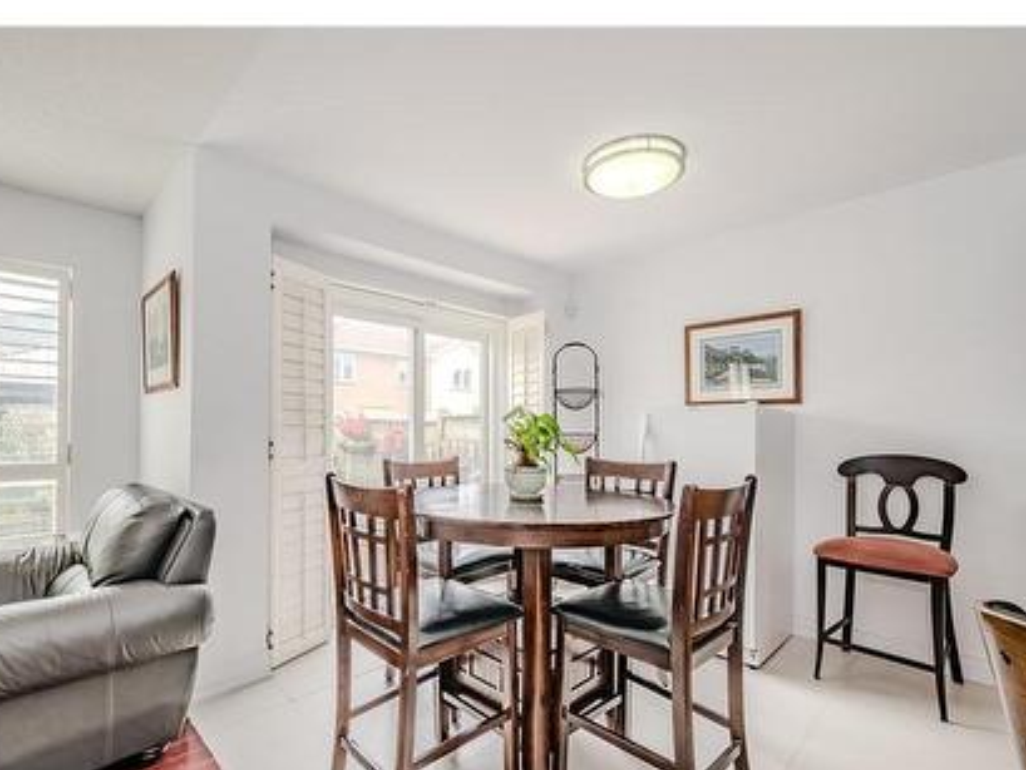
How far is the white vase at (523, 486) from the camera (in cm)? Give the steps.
Edges: (505, 478), (547, 478)
True span: about 16.4 cm
Span in the image = 547 - 505 = 42 px
Focal length: about 500 px
Depth = focal length * true span / span in the image = 500 * 16.4 / 42 = 195.2 cm
